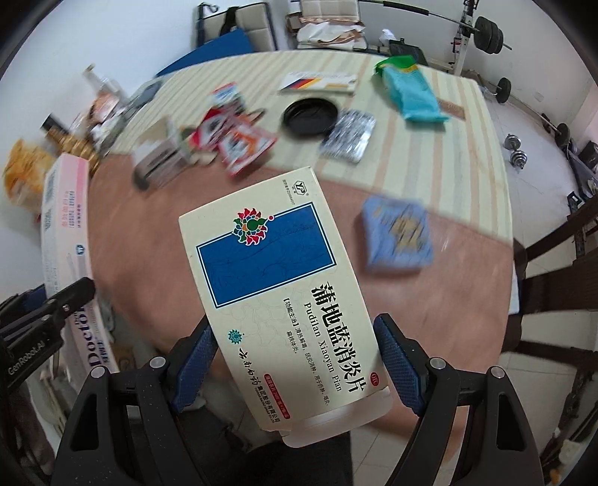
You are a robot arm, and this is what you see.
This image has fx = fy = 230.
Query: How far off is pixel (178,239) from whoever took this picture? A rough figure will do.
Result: Roughly 30 cm from the viewpoint.
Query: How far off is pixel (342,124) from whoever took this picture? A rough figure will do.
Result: Roughly 31 cm from the viewpoint.
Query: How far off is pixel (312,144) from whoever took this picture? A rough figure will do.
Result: Roughly 31 cm from the viewpoint.
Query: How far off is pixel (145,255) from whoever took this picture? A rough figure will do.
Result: Roughly 31 cm from the viewpoint.
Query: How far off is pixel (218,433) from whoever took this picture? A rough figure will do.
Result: Roughly 74 cm from the viewpoint.
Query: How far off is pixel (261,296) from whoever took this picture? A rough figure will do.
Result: Roughly 10 cm from the viewpoint.
